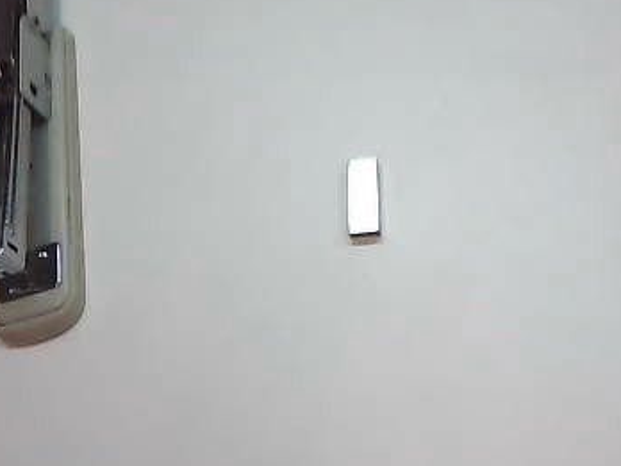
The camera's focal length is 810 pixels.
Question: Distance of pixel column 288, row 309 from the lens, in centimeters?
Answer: 31.9

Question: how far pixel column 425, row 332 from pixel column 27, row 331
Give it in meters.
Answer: 0.161

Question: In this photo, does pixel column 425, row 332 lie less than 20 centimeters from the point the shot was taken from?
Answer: No

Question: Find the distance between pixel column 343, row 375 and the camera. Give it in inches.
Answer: 11.8

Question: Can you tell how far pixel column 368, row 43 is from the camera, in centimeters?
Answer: 36.7

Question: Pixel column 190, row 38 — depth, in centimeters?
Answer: 39.7

